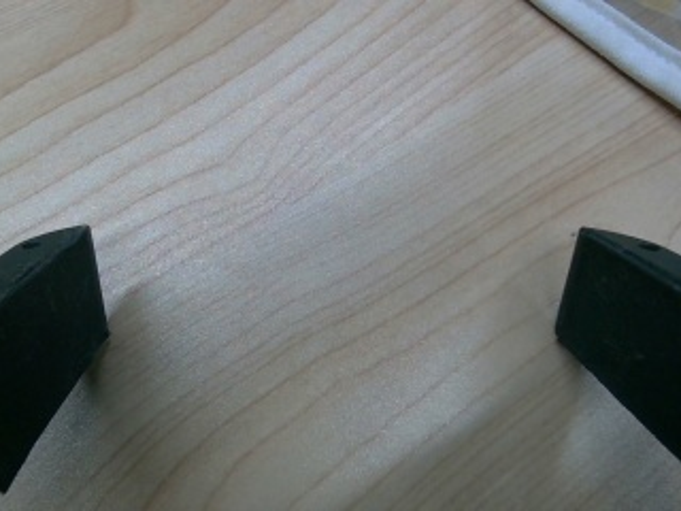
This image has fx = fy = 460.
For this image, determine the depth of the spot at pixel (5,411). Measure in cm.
5.7
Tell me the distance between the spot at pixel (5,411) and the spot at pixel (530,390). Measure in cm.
9.1
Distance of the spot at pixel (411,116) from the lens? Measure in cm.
11.8
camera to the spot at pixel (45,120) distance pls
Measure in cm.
10.7
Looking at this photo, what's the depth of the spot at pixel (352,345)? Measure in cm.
9.6
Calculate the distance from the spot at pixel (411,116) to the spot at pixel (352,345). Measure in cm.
6.0
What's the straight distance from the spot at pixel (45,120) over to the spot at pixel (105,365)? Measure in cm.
6.4
